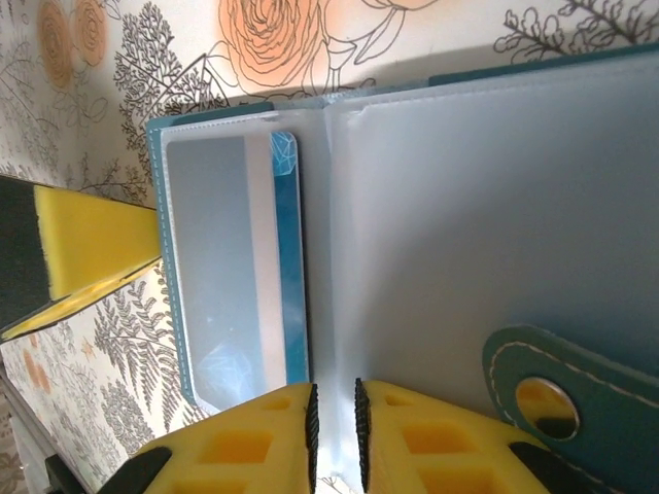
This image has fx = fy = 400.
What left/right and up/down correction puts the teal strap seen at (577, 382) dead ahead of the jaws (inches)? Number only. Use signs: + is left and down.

(-1.3, -1.2)

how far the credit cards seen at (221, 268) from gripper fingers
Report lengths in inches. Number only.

1.9

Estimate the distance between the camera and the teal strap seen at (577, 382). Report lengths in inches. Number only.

2.3

